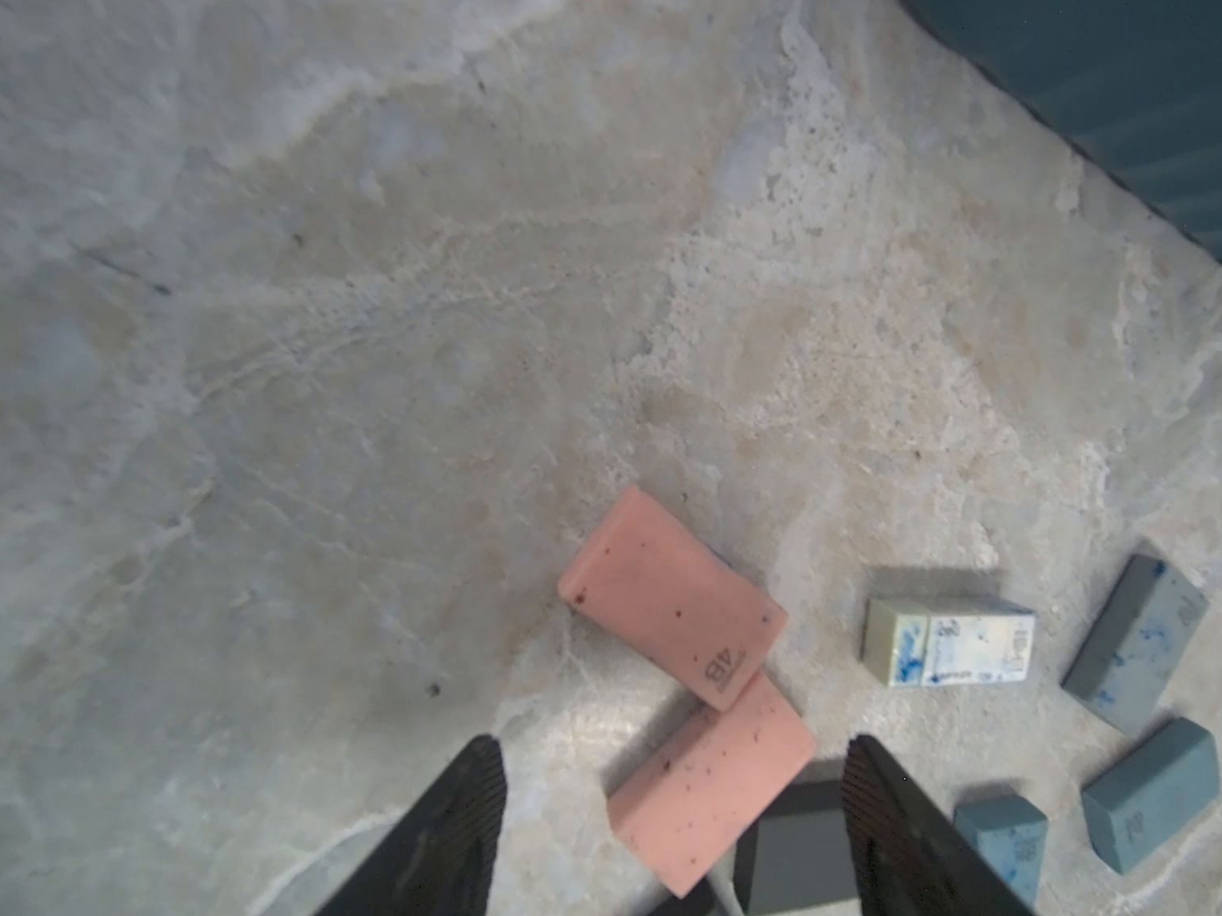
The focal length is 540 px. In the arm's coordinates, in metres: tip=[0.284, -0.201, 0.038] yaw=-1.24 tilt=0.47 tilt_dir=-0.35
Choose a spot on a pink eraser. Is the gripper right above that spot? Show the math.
Pink eraser: at (709, 794)
Spot straight below the gripper: (643, 682)
Gap right in the picture ~ 0.012 m
Gap up in the picture ~ -0.021 m
Picture right, in the arm's axes = (cos(yaw), sin(yaw)) = (cos(-1.24), sin(-1.24)) = (0.325, -0.946)
Picture up, in the arm's axes = (-sin(yaw), cos(yaw)) = (0.946, 0.325)
Move = gap right * picture right + gap up * picture up = 0.012 * (0.325, -0.946) + (-0.021) * (0.946, 0.325) = (-0.016, -0.018) m
New position = tip + move = (0.284, -0.201) + (-0.016, -0.018) = (0.268, -0.219) m
Length of the move = sqrt((-0.016)**2 + (-0.018)**2) = 0.024 m
Lined up (within 0.02 m)? 0.024 >= 0.02, so no
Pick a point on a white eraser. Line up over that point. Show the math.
White eraser: at (951, 640)
Spot straight below the gripper: (643, 682)
Gap right in the picture ~ 0.072 m
Gap up in the picture ~ 0.005 m
Picture right, in the arm's axes = (cos(yaw), sin(yaw)) = (cos(-1.24), sin(-1.24)) = (0.325, -0.946)
Picture up, in the arm's axes = (-sin(yaw), cos(yaw)) = (0.946, 0.325)
Move = gap right * picture right + gap up * picture up = 0.072 * (0.325, -0.946) + 0.005 * (0.946, 0.325) = (0.028, -0.066) m
New position = tip + move = (0.284, -0.201) + (0.028, -0.066) = (0.312, -0.267) m
Length of the move = sqrt(0.028**2 + (-0.066)**2) = 0.072 m
Lined up before moving (within 0.02 m)? 0.072 >= 0.02, so no
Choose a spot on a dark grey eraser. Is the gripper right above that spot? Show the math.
Dark grey eraser: at (796, 857)
Spot straight below the gripper: (643, 682)
Gap right in the picture ~ 0.033 m
Gap up in the picture ~ -0.041 m
Picture right, in the arm's axes = (cos(yaw), sin(yaw)) = (cos(-1.24), sin(-1.24)) = (0.325, -0.946)
Picture up, in the arm's axes = (-sin(yaw), cos(yaw)) = (0.946, 0.325)
Move = gap right * picture right + gap up * picture up = 0.033 * (0.325, -0.946) + (-0.041) * (0.946, 0.325) = (-0.028, -0.045) m
New position = tip + move = (0.284, -0.201) + (-0.028, -0.045) = (0.256, -0.246) m
Length of the move = sqrt((-0.028)**2 + (-0.045)**2) = 0.053 m
Lined up (within 0.02 m)? 0.053 >= 0.02, so no
